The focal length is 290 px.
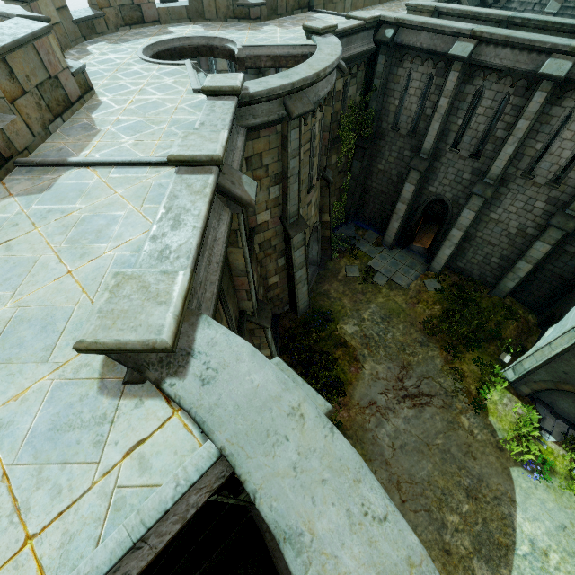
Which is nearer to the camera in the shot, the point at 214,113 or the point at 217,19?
the point at 214,113

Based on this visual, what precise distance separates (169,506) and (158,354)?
1260 mm

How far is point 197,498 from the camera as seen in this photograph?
2.30 m

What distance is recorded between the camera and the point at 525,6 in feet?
62.8

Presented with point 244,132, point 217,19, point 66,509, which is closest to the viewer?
point 66,509

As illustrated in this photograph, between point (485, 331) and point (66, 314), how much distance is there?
1629cm

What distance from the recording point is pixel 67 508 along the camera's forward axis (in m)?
2.21

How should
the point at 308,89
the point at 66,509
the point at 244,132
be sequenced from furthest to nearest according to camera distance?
the point at 308,89 → the point at 244,132 → the point at 66,509

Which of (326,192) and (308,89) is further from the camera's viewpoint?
(326,192)

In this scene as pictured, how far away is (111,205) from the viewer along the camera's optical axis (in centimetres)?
456

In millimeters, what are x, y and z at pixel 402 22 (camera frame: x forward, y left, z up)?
(11898, -4778, 10987)

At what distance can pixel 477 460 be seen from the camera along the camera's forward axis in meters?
11.1

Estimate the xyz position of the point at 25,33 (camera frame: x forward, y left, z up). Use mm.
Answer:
(5465, 4978, 4824)

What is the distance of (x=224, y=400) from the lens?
257 centimetres

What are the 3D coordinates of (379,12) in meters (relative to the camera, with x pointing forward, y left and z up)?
(12.60, -4.04, 12.07)

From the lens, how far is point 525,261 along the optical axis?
43.5 feet

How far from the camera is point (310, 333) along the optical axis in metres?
14.6

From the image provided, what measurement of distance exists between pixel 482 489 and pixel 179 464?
42.2 ft

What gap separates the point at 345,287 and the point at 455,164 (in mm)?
8102

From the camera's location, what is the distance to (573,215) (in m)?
11.5

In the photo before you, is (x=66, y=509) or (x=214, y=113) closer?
(x=66, y=509)

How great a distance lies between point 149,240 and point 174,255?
0.49m

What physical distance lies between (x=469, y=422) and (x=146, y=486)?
13.4 m
